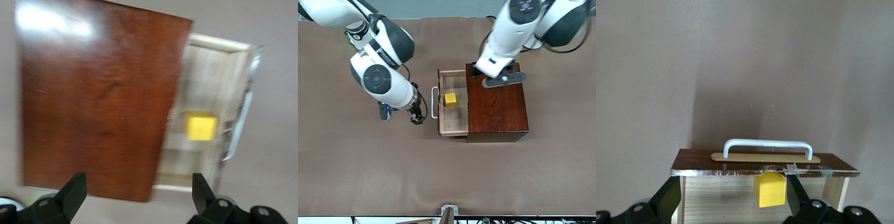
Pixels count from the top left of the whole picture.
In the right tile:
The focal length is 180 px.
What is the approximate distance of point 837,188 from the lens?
13.96 inches

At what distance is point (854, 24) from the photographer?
1.420ft

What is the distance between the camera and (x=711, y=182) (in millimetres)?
343

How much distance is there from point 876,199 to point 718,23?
0.728m

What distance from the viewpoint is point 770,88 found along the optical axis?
1.442 ft

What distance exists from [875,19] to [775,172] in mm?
443

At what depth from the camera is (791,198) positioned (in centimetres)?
13.5

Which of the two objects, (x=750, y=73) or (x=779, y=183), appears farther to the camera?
(x=750, y=73)

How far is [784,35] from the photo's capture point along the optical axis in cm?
41.2

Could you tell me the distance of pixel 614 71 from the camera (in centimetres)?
37.1

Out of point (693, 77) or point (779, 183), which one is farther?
point (693, 77)

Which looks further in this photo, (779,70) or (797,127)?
(797,127)

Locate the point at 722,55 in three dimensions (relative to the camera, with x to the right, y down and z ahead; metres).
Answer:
(-0.054, -0.127, 0.401)

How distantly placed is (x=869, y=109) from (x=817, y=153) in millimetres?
254

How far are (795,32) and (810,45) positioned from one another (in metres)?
0.050

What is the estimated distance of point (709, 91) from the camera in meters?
0.416

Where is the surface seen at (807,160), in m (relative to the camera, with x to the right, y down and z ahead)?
(0.112, 0.087, 0.330)
